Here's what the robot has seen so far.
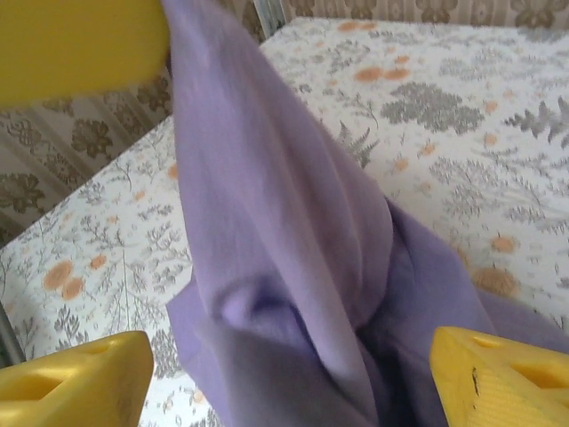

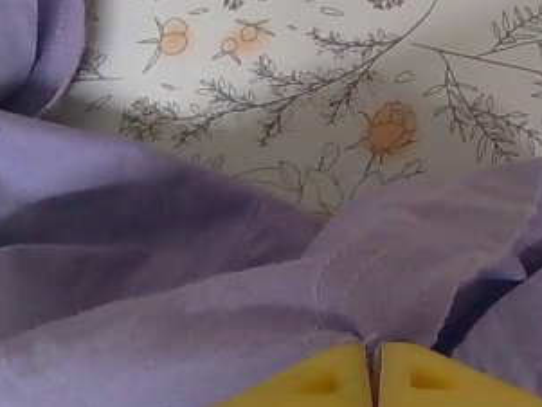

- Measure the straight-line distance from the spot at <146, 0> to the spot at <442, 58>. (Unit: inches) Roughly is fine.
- Roughly 5 in.
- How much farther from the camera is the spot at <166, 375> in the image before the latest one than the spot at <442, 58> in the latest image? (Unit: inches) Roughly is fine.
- 2 in.
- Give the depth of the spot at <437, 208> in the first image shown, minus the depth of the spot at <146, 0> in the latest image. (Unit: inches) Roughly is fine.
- 2 in.
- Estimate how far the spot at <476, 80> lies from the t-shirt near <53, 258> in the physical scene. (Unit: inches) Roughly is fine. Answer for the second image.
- Roughly 6 in.
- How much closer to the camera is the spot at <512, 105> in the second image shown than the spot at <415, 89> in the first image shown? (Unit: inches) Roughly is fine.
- 8 in.
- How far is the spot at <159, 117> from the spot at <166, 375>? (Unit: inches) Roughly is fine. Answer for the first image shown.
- Roughly 20 in.
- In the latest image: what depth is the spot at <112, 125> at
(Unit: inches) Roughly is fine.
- Roughly 11 in.
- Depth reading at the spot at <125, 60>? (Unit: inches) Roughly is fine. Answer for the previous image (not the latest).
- Roughly 2 in.
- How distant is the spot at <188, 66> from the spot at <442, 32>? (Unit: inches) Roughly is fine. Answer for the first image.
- Roughly 23 in.
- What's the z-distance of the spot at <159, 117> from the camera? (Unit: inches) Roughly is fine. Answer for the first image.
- Roughly 27 in.
